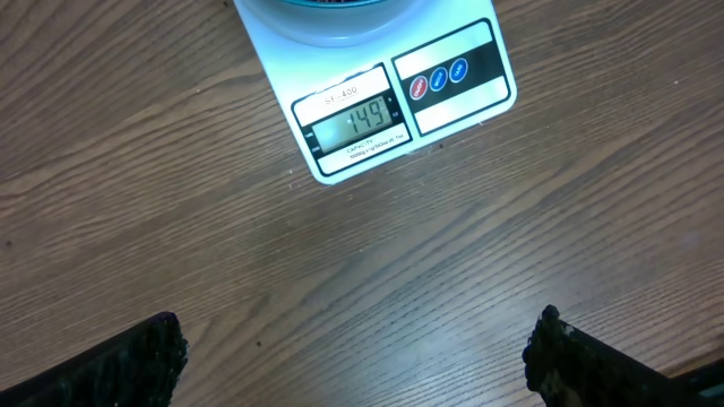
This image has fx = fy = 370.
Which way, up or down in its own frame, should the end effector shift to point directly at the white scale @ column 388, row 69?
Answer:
up
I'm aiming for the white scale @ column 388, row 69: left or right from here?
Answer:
right
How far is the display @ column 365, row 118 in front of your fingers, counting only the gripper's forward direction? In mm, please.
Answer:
182
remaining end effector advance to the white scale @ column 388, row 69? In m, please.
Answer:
0.188
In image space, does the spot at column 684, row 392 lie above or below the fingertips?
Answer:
below
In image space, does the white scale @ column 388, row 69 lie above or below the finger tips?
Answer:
above
